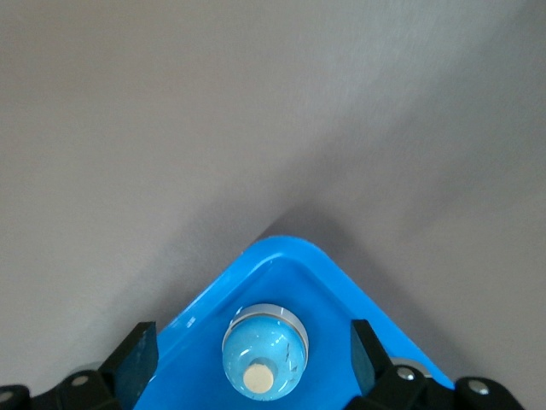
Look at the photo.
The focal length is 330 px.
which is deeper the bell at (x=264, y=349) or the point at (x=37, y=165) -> It would be the point at (x=37, y=165).
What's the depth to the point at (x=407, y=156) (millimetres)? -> I'd estimate 228 mm.
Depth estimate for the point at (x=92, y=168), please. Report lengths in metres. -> It's 0.253 m away.
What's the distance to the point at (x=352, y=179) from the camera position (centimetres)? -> It's 23.5 cm away.
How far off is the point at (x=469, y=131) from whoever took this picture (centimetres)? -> The camera is 22.2 cm from the point at (x=469, y=131).
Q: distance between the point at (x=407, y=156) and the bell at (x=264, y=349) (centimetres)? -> I'd say 16.3 cm.
